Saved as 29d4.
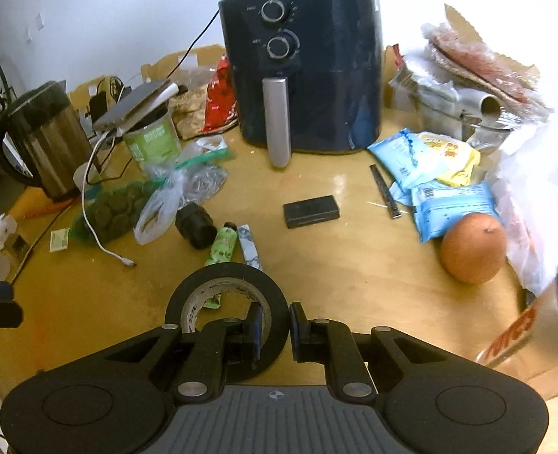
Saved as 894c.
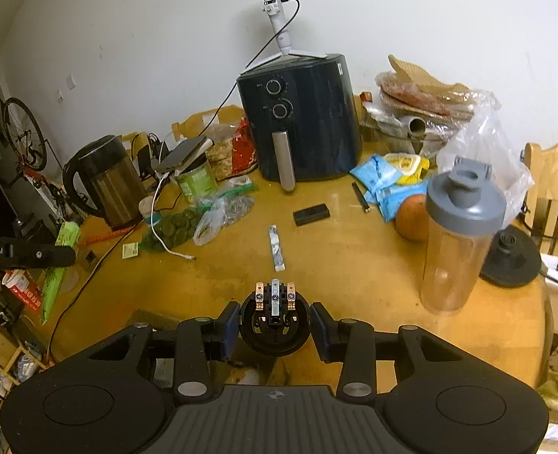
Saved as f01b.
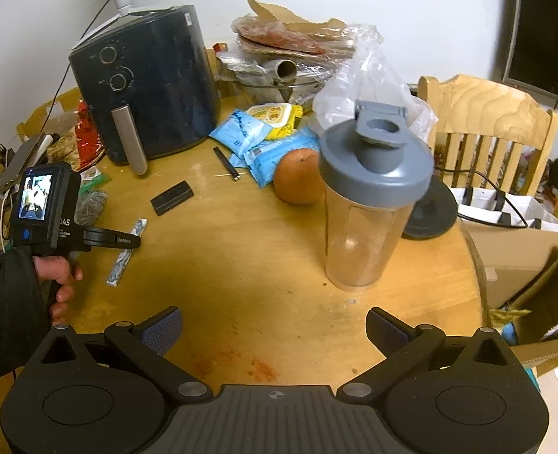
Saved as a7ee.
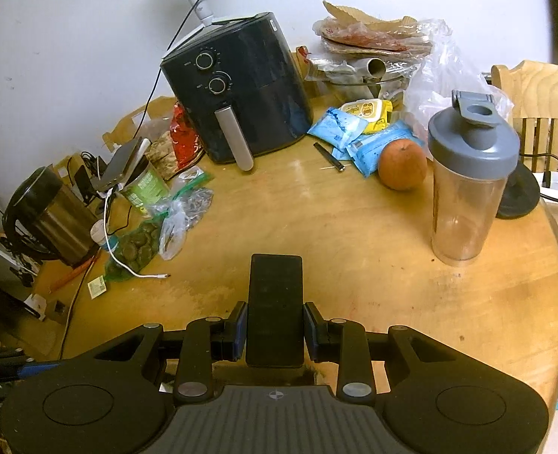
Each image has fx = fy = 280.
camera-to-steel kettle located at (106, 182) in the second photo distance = 0.66 meters
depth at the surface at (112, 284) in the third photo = 0.34 meters
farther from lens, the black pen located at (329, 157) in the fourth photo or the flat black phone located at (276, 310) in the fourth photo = the black pen
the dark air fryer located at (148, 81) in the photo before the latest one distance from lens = 0.40 meters
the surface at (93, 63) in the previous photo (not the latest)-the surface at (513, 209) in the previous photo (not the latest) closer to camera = the surface at (93, 63) in the previous photo (not the latest)
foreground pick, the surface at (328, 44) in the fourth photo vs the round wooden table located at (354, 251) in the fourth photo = the round wooden table located at (354, 251) in the fourth photo
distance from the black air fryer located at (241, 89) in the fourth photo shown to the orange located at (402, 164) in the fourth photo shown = 0.31 meters
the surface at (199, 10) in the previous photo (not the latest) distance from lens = 0.56 meters
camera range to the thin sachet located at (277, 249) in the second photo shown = 0.49 meters
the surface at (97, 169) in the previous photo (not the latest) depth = 0.50 meters
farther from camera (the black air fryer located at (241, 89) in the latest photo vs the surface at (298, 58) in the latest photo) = the surface at (298, 58) in the latest photo
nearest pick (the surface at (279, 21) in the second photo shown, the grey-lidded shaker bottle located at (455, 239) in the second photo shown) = the grey-lidded shaker bottle located at (455, 239) in the second photo shown
